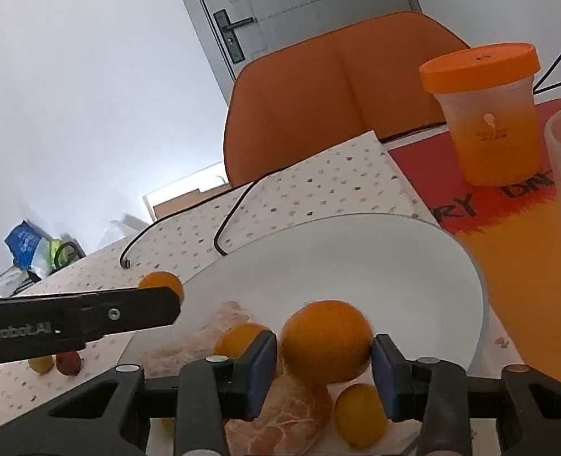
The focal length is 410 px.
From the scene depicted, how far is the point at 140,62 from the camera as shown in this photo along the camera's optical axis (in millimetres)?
1549

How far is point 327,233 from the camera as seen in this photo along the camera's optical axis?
0.267 metres

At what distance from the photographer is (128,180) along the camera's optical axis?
1760mm

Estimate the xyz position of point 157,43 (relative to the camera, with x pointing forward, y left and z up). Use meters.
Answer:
(1.518, 0.516, 0.747)

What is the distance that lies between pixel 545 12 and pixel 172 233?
865mm

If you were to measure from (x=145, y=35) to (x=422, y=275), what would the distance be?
5.438ft

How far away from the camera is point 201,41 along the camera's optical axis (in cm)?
149.8

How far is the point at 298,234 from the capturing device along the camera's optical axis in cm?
27.7

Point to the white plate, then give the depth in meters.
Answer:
[427, 265], 0.203 meters

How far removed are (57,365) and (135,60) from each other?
5.050ft

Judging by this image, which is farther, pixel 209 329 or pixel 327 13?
pixel 327 13

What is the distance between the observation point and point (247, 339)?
0.625 feet

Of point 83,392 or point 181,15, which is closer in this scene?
point 83,392

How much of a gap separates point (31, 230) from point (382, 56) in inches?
72.57

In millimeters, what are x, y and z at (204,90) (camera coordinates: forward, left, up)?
(1602, 316, 558)

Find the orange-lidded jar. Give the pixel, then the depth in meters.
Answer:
(486,114), 0.270 meters

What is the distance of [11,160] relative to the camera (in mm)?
1713

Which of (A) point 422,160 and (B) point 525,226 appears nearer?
(B) point 525,226

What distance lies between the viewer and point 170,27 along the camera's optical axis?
149.2 centimetres
